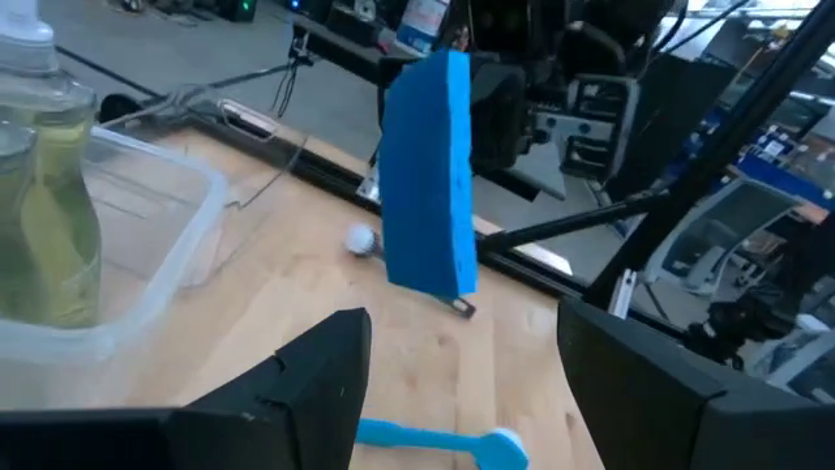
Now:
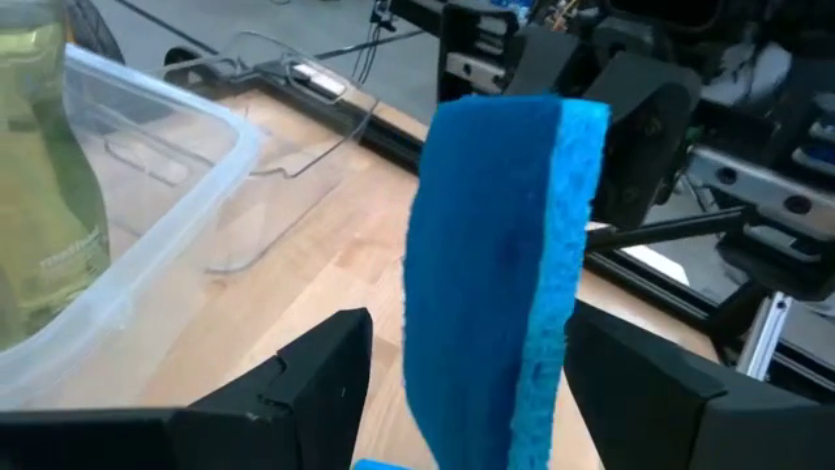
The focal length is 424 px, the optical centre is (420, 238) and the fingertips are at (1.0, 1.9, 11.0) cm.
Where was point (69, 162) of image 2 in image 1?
[76, 207]
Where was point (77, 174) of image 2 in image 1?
[83, 217]
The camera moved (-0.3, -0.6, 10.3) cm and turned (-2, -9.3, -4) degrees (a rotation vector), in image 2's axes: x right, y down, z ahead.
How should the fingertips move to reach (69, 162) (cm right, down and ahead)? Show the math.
Match in image 1: (76, 207)
Lens distortion: small
Corrected for the turn = (76, 207) rotated by (2, 9.3, 4) degrees = (180, 177)
Parallax in x = 180 − 69 = 111 px
Pixels from centre = 180 − 420 = -240 px
Depth = (focal length × move right − pixels from centre × move ahead) / parallax = (424 × (-0.3) − (-240) × 10.3) / 111 = (-127.2 − (-2472)) / 111 = 2344.8 / 111 = 21.1 cm
Right of the camera ≈ -17.7 cm
Down from the camera ≈ -3.9 cm
Offset = (right, down, depth) − fingertips = (-17.7, -3.9, 21.1) − (1.0, 1.9, 11.0) = (-18.7, -5.8, 10.1) cm
Would the fingertips close on that exact spot? no
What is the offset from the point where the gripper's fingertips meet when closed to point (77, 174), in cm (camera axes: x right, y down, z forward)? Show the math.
Match in image 1: (83, 217)
Lens distortion: small
Corrected for the turn = (83, 217) rotated by (2, 9.3, 4) degrees = (185, 186)
Parallax in x = 185 − 77 = 108 px
Pixels from centre = 185 − 420 = -235 px
Depth = (focal length × move right − pixels from centre × move ahead) / parallax = (424 × (-0.3) − (-235) × 10.3) / 108 = (-127.2 − (-2420.5)) / 108 = 2293.3 / 108 = 21.2 cm
Right of the camera ≈ -17.4 cm
Down from the camera ≈ -3.3 cm
Offset = (right, down, depth) − fingertips = (-17.4, -3.3, 21.2) − (1.0, 1.9, 11.0) = (-18.4, -5.2, 10.2) cm
Would the fingertips close on that exact spot? no
